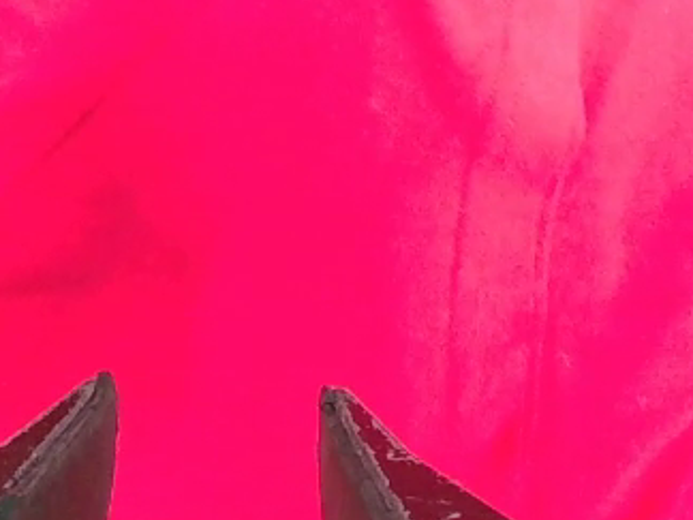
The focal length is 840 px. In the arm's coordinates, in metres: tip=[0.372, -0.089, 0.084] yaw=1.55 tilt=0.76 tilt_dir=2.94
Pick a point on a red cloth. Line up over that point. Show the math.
Red cloth: at (497, 108)
Going straight down, the gripper lands at: (181, 335)
Offset right in the picture ≈ 0.086 m
Offset up in the picture ≈ 0.060 m
Picture right, in the arm's axes = (cos(yaw), sin(yaw)) = (cos(1.55), sin(1.55)) = (0.021, 1.000)
Picture up, in the arm's axes = (-sin(yaw), cos(yaw)) = (-1.000, 0.021)
Move = offset right · picture right + offset up · picture up = 0.086 · (0.021, 1.000) + 0.060 · (-1.000, 0.021) = (-0.058, 0.087) m
Goal = tip + move = (0.372, -0.089) + (-0.058, 0.087) = (0.314, -0.002) m
Distance to move = √((-0.058)² + 0.087²) = 0.105 m
Lined up to begin with (within 0.02 m)? 0.105 ≥ 0.02, so no
